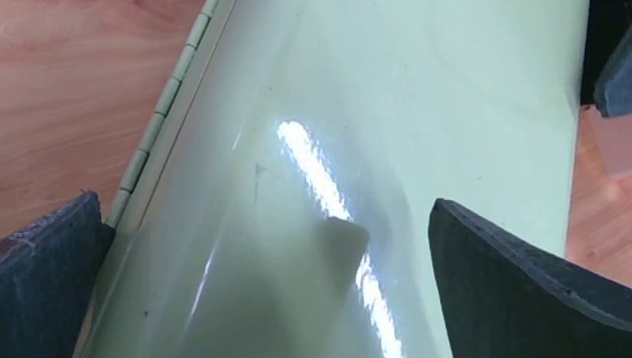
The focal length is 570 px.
distance camera to the point at (587, 173) = 19.5 in
the point at (216, 282) ↔ the point at (55, 90) distance = 9.2 in
distance between the point at (288, 340) and the point at (36, 250) = 2.8 in
the point at (36, 250) depth from viewpoint = 4.0 in
the point at (4, 148) observed depth = 11.8 in
the point at (288, 340) depth = 5.8 in
